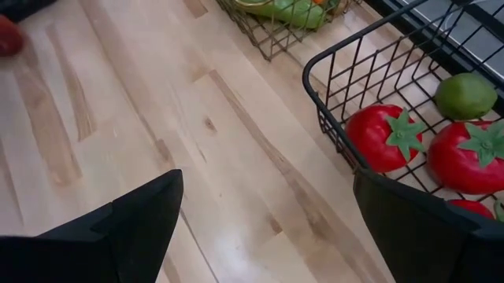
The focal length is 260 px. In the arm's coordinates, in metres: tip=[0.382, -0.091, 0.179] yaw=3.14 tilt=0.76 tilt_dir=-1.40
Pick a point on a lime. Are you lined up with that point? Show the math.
Lime: pixel (466, 94)
Where the gripper would land if it went straight down: (288, 219)
Gap right in the picture ≈ 0.186 m
Gap up in the picture ≈ 0.114 m
Picture right, in the arm's axes = (cos(yaw), sin(yaw)) = (cos(3.14), sin(3.14)) = (-1.000, 0.002)
Picture up, in the arm's axes = (-sin(yaw), cos(yaw)) = (-0.002, -1.000)
Move = gap right × picture right + gap up × picture up = 0.186 × (-1.000, 0.002) + 0.114 × (-0.002, -1.000) = (-0.186, -0.114) m
Target = tip + move = (0.382, -0.091) + (-0.186, -0.114) = (0.196, -0.205) m
Distance to move = √((-0.186)² + (-0.114)²) = 0.218 m
Lined up (within 0.02 m)? 0.218 ≥ 0.02, so no
